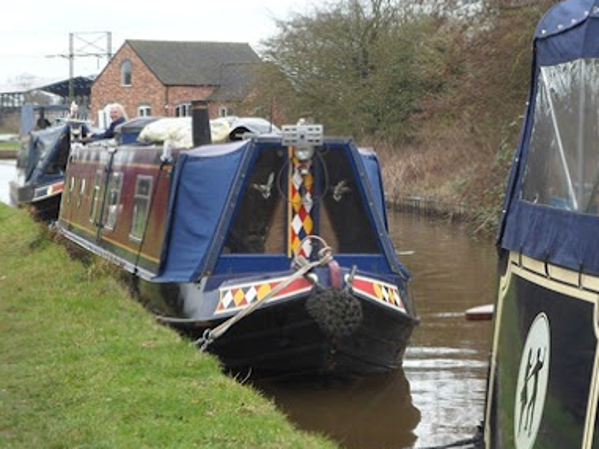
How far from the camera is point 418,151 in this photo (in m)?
35.5

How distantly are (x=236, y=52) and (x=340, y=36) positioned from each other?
1492 inches

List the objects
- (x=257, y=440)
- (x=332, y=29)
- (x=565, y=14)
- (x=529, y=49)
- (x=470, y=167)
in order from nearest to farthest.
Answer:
(x=565, y=14) → (x=257, y=440) → (x=529, y=49) → (x=470, y=167) → (x=332, y=29)

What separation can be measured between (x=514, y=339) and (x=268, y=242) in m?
6.69

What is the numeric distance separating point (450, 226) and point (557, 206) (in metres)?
21.1

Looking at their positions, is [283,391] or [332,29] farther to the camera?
[332,29]

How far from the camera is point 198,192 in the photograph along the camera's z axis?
42.4 ft

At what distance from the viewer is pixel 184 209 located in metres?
13.0

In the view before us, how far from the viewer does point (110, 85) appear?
7866 centimetres

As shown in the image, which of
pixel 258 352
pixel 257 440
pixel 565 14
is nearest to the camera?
pixel 565 14

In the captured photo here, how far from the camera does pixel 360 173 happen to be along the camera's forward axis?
506 inches

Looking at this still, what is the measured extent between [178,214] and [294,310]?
1835 mm

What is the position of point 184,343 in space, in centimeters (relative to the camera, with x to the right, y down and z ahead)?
(-93, 96, 1134)

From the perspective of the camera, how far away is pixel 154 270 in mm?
13555

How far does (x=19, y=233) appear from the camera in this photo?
21416 mm

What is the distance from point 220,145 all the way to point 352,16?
29.3m

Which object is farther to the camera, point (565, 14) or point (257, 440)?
point (257, 440)

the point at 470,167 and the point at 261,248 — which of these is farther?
the point at 470,167

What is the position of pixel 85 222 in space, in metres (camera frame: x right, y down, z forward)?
(-2.82, -0.03, 18.58)

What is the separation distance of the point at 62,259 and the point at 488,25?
865 cm

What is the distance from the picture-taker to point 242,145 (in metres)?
12.7

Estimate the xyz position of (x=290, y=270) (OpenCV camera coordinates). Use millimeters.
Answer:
(-83, 419, 12537)

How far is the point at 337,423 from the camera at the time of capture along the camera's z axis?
37.9 ft
